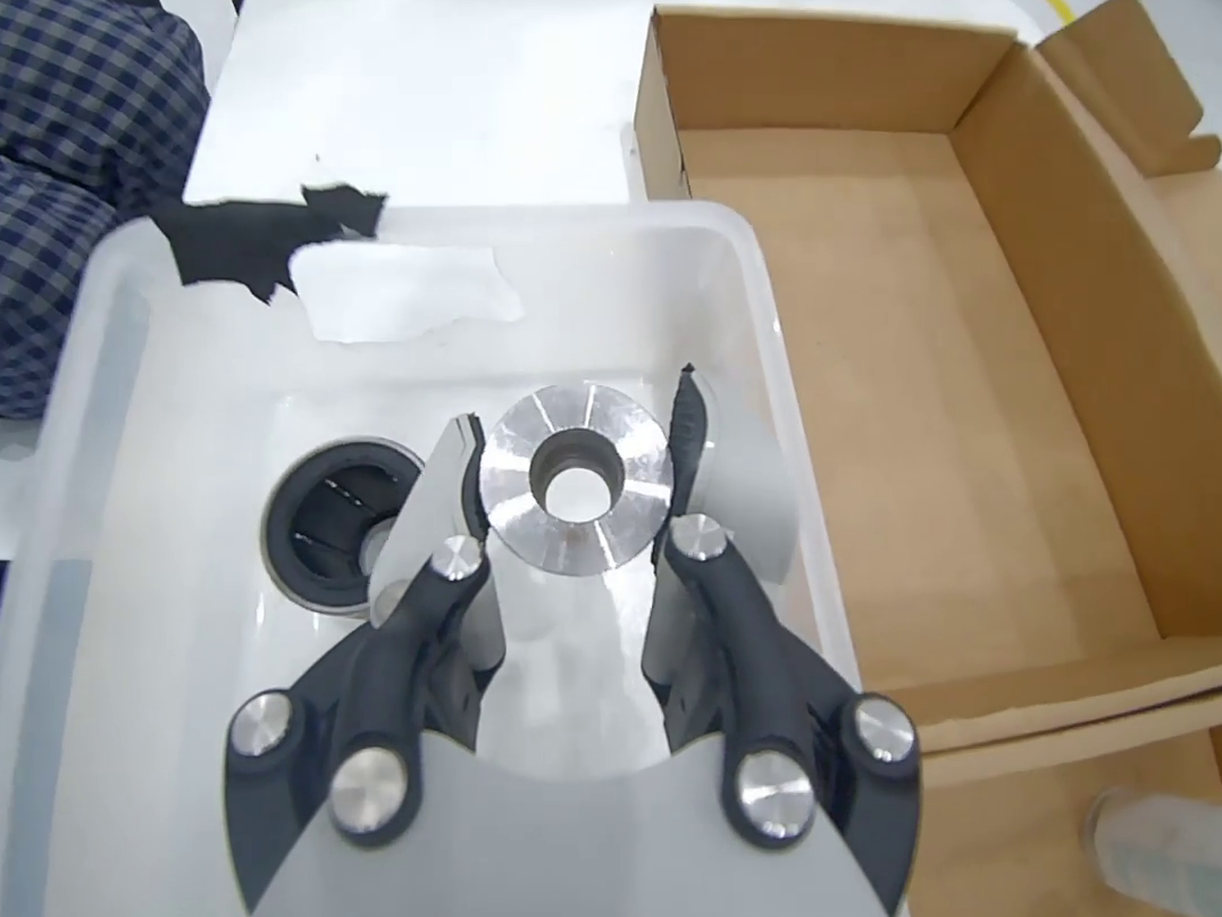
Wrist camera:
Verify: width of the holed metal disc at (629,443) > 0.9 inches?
yep
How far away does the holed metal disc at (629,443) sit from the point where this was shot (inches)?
approximately 4.4 inches
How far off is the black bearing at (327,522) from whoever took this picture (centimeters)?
approximately 18.0 centimeters
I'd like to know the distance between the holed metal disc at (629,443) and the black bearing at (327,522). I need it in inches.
approximately 4.8 inches
